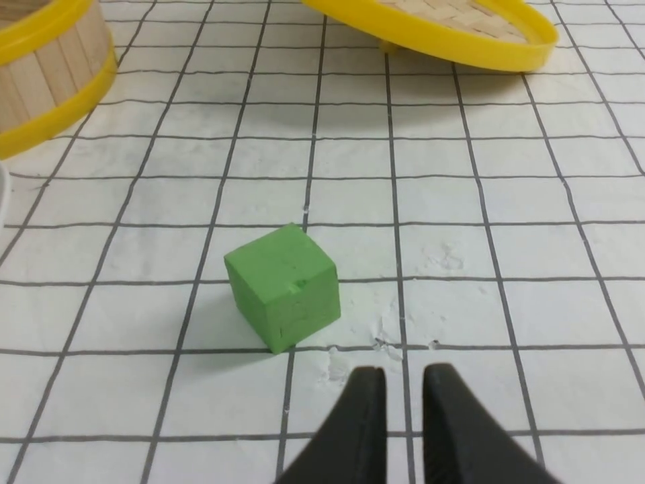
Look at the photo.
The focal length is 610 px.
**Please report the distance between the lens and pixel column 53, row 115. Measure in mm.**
About 389 mm from the camera.

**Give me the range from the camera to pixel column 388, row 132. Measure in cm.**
Depth: 38.0 cm.

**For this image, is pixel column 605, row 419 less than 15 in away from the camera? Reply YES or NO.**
YES.

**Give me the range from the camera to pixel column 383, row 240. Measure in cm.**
The depth is 30.8 cm.

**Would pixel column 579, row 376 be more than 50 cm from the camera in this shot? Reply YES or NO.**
NO.

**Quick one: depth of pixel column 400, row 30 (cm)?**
Close to 33.4 cm.

